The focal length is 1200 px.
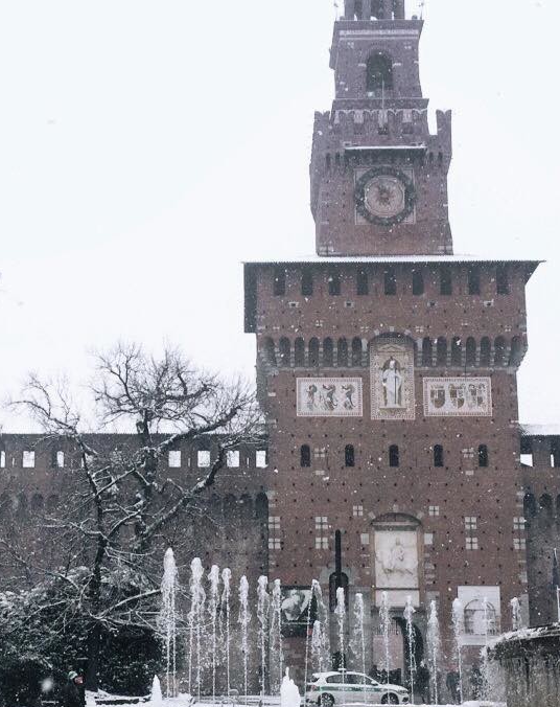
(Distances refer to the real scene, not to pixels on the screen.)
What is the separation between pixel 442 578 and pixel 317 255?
1115cm

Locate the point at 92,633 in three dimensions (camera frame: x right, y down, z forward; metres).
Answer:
(-3.71, 5.53, 23.41)

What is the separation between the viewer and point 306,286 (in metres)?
38.7

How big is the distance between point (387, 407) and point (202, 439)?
5851 mm

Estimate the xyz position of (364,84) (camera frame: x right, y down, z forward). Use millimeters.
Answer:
(2911, -9327, 42749)

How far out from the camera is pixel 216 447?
3520cm

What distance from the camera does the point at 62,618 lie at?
79.5ft

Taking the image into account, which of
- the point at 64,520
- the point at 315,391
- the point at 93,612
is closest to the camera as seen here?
the point at 93,612

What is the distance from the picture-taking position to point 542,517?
124ft

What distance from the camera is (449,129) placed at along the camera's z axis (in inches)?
1642

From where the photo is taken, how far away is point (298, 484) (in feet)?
121

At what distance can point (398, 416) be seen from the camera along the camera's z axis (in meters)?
37.5

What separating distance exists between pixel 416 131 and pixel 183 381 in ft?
46.8

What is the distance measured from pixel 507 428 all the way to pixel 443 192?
8614mm

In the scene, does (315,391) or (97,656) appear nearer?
(97,656)

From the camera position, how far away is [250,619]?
1433 inches

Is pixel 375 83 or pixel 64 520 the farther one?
pixel 375 83

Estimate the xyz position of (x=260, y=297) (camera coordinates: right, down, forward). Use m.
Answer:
(-0.62, -1.77, 38.50)

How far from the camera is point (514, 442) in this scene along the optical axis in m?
37.3

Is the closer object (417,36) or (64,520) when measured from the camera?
(64,520)

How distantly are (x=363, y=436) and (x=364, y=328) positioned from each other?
3.43 m

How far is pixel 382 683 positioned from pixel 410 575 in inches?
296

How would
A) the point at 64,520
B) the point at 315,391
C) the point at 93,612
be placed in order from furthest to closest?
the point at 315,391 → the point at 64,520 → the point at 93,612
